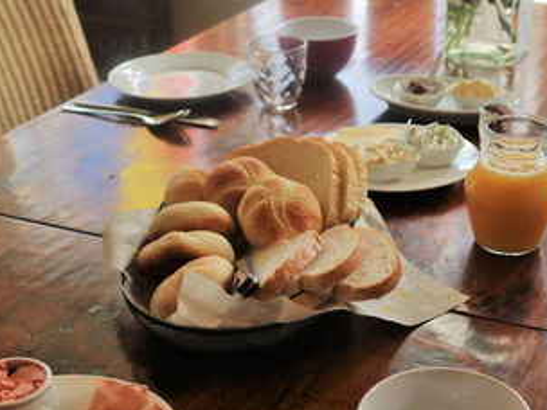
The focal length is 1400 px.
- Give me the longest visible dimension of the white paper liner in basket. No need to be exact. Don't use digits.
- thirty-four centimetres
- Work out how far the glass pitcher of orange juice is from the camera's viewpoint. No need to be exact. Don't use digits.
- one hundred forty-three centimetres
